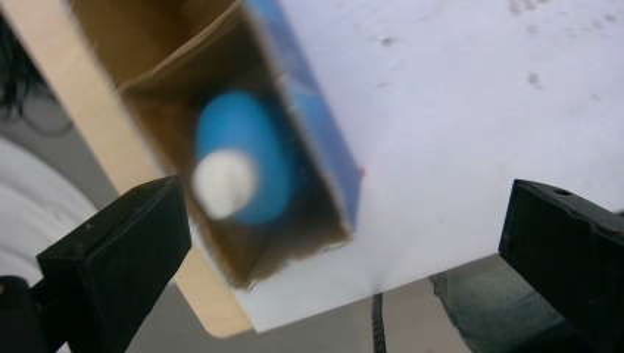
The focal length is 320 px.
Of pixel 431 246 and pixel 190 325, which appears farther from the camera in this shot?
pixel 190 325

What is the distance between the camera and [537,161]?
0.32 meters

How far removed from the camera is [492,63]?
0.30m

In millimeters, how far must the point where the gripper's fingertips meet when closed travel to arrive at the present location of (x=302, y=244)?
115

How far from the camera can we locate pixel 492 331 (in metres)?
0.48

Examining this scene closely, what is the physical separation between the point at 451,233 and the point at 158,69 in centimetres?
31.8

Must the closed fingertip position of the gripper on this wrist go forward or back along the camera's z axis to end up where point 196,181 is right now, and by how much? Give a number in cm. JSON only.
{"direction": "forward", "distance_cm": 5.0}

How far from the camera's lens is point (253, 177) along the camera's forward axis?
0.563 ft

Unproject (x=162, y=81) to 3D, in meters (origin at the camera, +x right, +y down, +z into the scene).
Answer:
(-0.097, -0.062, 0.207)

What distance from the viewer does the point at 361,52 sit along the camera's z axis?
31.6 cm

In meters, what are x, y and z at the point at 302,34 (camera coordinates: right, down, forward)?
(-0.008, -0.143, 0.320)

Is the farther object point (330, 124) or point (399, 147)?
point (399, 147)

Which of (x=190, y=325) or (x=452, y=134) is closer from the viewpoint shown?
(x=452, y=134)

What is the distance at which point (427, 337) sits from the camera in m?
1.08

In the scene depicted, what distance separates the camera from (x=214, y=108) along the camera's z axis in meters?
0.20

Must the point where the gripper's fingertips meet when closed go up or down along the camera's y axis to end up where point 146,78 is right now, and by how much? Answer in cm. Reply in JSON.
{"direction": "up", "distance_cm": 6.5}

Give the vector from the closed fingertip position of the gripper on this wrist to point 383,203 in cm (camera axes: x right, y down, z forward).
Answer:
(6.9, 2.4, 23.8)

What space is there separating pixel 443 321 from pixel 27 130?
1658 millimetres

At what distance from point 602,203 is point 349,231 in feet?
0.98

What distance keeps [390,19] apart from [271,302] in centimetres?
35.0

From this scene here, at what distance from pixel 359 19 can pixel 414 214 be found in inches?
8.21

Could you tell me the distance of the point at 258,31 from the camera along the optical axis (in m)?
0.17

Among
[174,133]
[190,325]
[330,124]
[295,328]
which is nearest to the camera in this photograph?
[174,133]

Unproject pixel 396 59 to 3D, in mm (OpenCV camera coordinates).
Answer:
(85, -115, 313)

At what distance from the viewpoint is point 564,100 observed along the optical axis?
11.86 inches

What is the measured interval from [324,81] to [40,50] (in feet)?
1.17

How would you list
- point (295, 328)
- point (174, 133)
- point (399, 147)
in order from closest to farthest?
point (174, 133) < point (399, 147) < point (295, 328)
